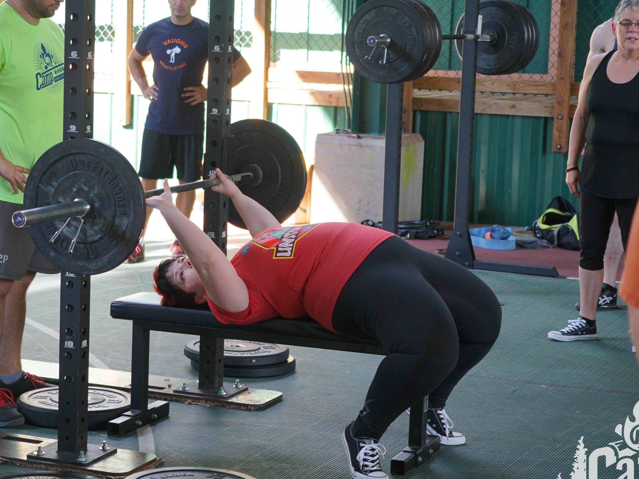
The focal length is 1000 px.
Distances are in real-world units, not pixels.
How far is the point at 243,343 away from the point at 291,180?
82 centimetres

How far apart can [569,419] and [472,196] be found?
420 centimetres

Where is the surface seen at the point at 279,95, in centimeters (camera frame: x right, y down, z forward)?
(-31, -110, 764)

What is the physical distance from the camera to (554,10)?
7.57 m

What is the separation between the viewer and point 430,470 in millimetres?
2883

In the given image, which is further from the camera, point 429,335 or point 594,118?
point 594,118

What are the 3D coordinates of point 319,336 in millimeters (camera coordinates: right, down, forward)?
(0, 267, 2764)

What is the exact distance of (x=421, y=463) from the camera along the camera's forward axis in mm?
2928

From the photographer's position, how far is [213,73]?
3287mm

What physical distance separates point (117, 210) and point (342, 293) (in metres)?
0.65

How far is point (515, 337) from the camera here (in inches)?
177

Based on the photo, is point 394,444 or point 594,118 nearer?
point 394,444

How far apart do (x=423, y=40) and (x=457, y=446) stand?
205cm

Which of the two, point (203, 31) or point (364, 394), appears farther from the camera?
point (203, 31)

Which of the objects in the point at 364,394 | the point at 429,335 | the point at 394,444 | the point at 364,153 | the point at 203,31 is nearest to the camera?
the point at 429,335

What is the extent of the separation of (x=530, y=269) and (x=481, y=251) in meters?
0.78

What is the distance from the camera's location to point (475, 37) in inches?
225

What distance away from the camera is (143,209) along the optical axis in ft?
7.57

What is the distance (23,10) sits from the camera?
303 centimetres

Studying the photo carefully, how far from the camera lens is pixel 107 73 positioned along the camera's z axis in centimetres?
807

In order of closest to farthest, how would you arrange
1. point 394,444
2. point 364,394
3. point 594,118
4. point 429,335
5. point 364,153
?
point 429,335
point 394,444
point 364,394
point 594,118
point 364,153

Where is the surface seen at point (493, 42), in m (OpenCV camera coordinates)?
(1.01, -1.15, 5.95)

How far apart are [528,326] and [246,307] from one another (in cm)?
230
